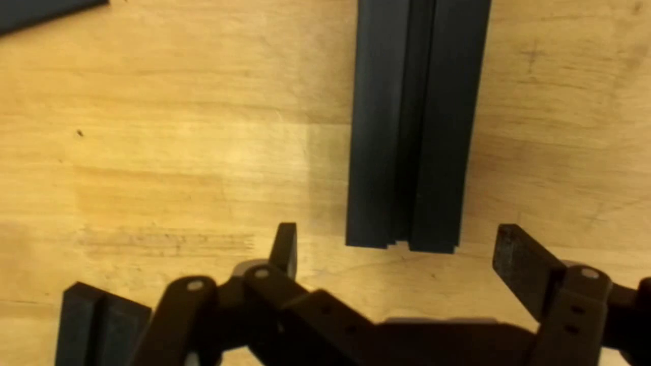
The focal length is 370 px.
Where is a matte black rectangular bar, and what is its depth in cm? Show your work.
Position in the image: (460, 14)
Opposite edges: (423, 122), (472, 127)
Apparent size = sqrt((472 - 423)^2 + (127 - 122)^2) = 49 px
Real size ≈ 2.6 cm
Depth = focal length * real size / apparent size = 370 * 2.6 / 49 = 19.6 cm
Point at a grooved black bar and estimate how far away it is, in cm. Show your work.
Position in the image: (383, 17)
Opposite edges: (354, 121), (398, 124)
Apparent size = sqrt((398 - 354)^2 + (124 - 121)^2) = 44 px
Real size ≈ 2.4 cm
Depth = focal length * real size / apparent size = 370 * 2.4 / 44 = 20.2 cm
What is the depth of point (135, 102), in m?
0.25
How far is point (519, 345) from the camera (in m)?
0.09
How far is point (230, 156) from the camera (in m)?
0.25
